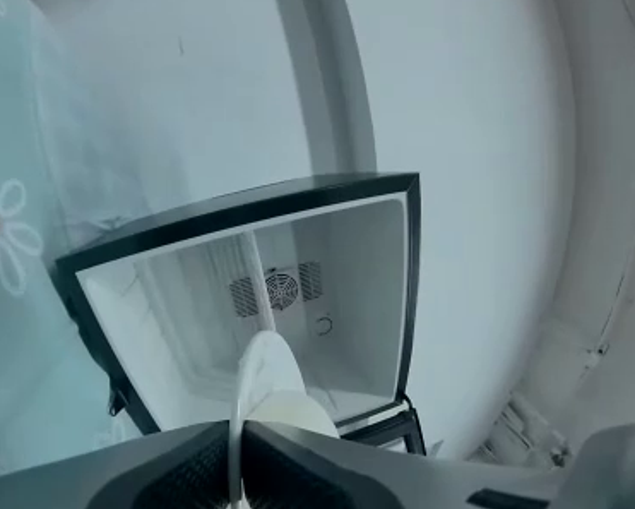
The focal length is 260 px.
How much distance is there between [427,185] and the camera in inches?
35.61

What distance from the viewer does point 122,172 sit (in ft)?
1.709

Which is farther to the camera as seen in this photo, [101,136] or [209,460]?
[101,136]

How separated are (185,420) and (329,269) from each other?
1.387 feet

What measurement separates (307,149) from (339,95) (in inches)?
8.97

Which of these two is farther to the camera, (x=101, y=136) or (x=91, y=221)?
(x=101, y=136)

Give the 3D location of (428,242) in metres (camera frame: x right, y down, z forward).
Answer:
(0.412, -0.049, 0.977)

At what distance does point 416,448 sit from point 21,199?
69.4 cm

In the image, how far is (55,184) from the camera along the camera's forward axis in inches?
9.54

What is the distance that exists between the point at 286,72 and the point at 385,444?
1005mm

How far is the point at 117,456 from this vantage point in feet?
0.157

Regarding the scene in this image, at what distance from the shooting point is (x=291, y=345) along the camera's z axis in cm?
57.2

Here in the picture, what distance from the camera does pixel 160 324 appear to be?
408 millimetres

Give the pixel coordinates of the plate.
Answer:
[267,374]

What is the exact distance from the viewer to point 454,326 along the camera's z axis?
1.207 m

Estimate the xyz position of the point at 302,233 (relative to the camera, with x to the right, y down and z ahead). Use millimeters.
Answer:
(-29, -41, 514)

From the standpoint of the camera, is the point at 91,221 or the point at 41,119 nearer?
the point at 41,119

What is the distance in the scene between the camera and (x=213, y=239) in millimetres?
259
